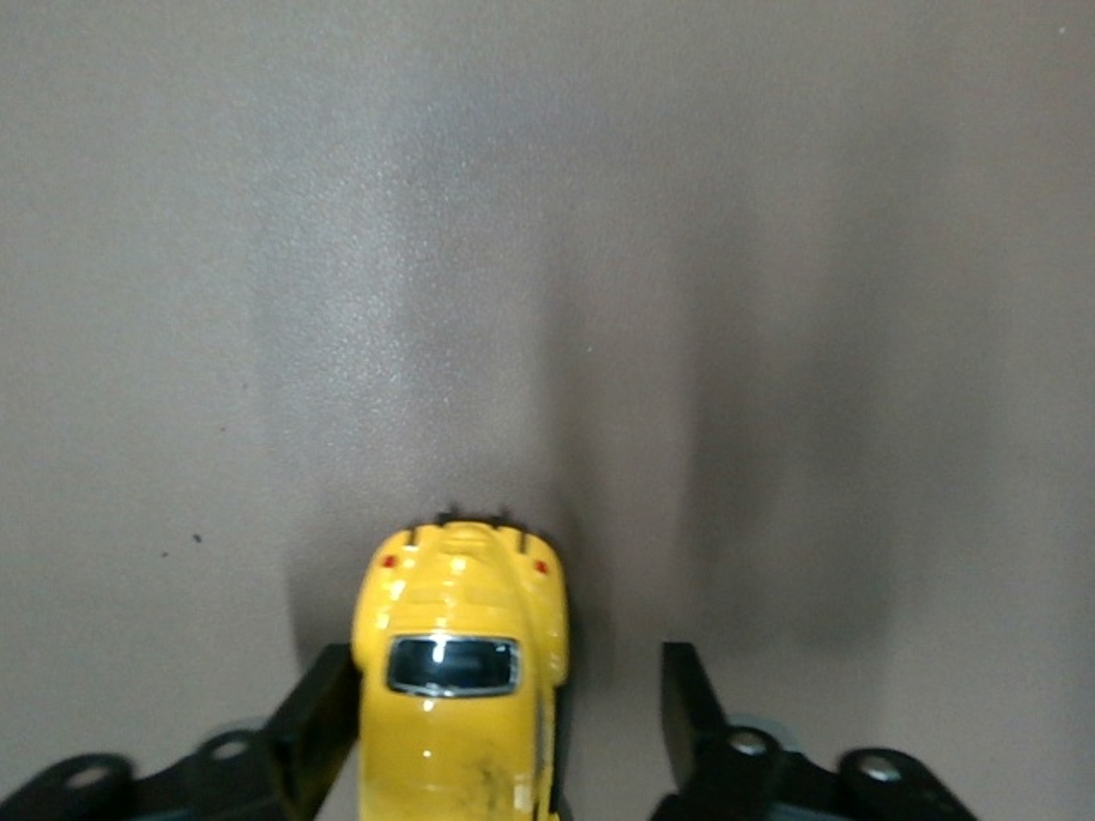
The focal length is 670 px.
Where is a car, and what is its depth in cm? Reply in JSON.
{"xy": [462, 631], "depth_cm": 12.5}
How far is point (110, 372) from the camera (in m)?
0.134
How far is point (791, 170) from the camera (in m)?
0.128
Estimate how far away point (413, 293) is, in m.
0.132
